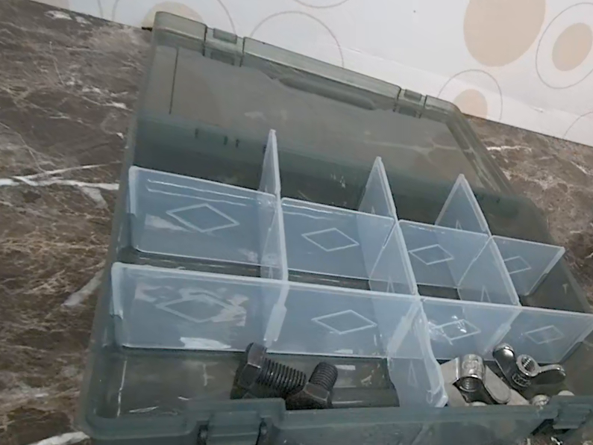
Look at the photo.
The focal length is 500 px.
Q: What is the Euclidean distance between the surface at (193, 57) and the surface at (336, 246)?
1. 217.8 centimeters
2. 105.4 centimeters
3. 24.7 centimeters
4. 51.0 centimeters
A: 3
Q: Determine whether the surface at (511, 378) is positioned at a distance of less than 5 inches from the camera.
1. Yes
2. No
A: 2
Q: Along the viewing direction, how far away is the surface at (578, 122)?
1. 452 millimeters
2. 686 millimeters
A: 2
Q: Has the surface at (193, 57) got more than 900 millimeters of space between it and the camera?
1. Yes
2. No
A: 2
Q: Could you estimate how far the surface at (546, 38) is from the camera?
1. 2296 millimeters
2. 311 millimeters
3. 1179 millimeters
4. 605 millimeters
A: 4
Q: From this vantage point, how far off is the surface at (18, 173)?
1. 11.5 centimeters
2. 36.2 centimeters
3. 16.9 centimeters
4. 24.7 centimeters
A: 2
